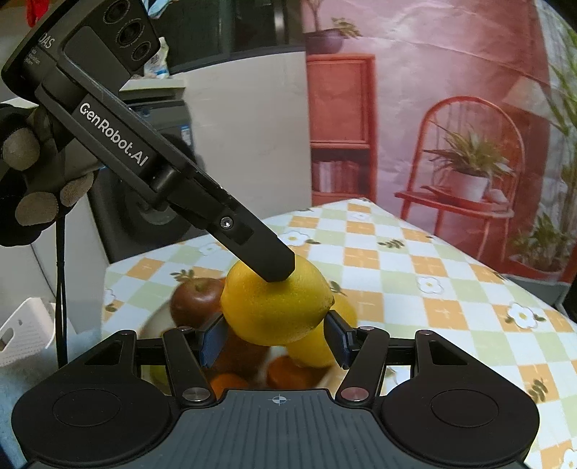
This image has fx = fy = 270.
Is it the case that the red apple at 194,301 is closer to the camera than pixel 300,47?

Yes

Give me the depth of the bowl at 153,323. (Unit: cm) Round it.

26 centimetres

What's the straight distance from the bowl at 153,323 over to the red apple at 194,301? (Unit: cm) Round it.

7 centimetres

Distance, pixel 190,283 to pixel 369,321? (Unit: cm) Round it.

19 centimetres

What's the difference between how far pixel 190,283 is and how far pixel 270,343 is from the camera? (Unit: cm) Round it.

13 centimetres

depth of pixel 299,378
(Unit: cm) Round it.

19 centimetres

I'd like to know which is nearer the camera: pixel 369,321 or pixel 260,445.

Pixel 260,445

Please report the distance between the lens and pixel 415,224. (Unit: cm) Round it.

80 centimetres

